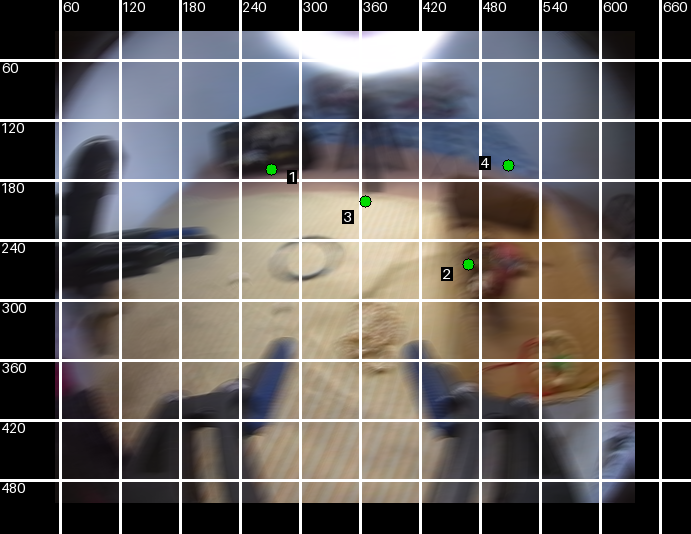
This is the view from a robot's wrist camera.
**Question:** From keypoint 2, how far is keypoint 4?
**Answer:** Roughly 52.9cm.

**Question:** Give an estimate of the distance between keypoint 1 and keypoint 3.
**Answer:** 27.2cm or so.

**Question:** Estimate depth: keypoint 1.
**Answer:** Estimated at 44.0cm.

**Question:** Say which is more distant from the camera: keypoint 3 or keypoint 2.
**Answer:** Keypoint 3 sits farther back.

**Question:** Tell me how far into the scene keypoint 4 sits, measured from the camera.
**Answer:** Maybe 45.6cm.

